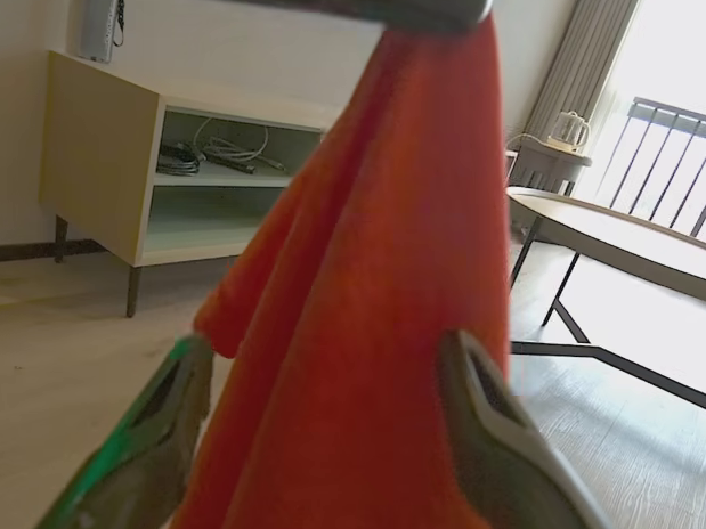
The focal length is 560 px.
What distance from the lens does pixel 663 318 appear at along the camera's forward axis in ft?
8.189

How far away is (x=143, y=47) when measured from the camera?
1.393 meters

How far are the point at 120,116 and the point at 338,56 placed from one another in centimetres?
102.7

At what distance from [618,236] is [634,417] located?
1.824ft

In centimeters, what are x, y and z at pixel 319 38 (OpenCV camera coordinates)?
(-11.3, -75.2, 184.7)

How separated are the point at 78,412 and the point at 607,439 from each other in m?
1.181

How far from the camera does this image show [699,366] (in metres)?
2.044

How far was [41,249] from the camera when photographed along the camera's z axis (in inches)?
54.65

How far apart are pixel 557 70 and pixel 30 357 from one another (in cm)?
343.2

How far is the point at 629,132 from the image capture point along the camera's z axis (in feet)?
11.792

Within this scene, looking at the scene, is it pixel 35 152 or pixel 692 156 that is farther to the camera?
pixel 692 156

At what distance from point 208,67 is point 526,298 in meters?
1.390

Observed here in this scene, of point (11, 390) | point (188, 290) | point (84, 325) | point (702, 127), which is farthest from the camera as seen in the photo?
point (702, 127)

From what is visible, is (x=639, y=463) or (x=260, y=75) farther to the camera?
(x=260, y=75)

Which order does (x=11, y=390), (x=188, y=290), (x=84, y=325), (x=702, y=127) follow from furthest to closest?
(x=702, y=127)
(x=188, y=290)
(x=84, y=325)
(x=11, y=390)

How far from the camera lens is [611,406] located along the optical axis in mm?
1564

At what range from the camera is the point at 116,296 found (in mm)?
1298

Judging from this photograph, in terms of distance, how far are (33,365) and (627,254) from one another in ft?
3.862

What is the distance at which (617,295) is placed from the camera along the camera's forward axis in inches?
103.12

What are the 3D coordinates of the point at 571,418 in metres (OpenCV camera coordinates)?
(0.537, 0.381, 1.427)

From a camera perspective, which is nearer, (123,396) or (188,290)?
(123,396)

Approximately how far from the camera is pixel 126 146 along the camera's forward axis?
113.0cm

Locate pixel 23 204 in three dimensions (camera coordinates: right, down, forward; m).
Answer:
(-0.812, -0.147, 1.325)
